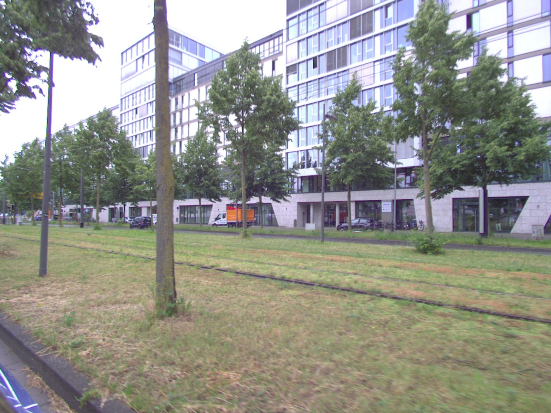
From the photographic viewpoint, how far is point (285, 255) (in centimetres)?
1085

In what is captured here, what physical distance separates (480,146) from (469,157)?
0.95 m

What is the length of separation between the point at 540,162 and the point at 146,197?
41.9 meters

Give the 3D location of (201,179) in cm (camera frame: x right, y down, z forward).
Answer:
(-810, -288, 3793)

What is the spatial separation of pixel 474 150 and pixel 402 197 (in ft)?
54.5

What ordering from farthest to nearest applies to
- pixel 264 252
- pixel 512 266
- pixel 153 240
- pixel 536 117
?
pixel 536 117 > pixel 153 240 > pixel 264 252 > pixel 512 266

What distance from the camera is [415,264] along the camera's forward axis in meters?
8.87

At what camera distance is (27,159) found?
43.8m

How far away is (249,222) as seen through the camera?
4071cm

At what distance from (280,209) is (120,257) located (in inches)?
1559

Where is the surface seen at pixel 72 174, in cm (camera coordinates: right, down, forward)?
(-2195, -334, 3722)

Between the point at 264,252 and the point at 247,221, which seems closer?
the point at 264,252

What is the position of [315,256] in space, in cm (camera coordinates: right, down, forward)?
(127, 153, 1079)

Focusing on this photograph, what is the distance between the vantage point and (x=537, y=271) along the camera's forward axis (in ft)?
25.9

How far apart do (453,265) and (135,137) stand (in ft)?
254

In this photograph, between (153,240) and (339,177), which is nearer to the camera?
(153,240)

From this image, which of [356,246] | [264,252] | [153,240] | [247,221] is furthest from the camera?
[247,221]

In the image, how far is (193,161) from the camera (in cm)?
3893

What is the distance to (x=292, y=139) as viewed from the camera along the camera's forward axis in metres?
18.1

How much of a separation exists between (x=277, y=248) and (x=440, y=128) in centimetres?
757

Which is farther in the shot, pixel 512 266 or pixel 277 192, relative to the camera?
pixel 277 192

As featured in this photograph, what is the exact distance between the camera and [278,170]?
108 ft

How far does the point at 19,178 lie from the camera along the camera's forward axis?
150 ft
